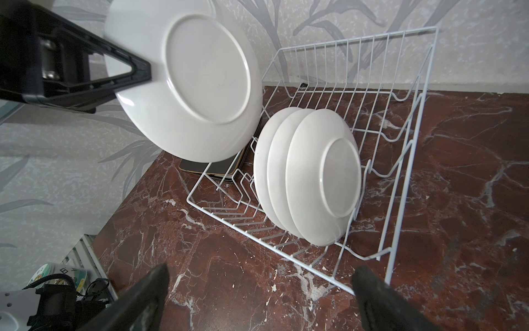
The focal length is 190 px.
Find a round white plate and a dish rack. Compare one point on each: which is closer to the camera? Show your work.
Round white plate: at (324, 170), depth ≈ 24.6 cm
Dish rack: at (320, 61), depth ≈ 52.8 cm
Comparison: 24.6 < 52.8
Answer: round white plate
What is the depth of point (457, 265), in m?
0.26
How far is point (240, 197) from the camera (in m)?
0.46
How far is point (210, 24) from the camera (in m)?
0.22
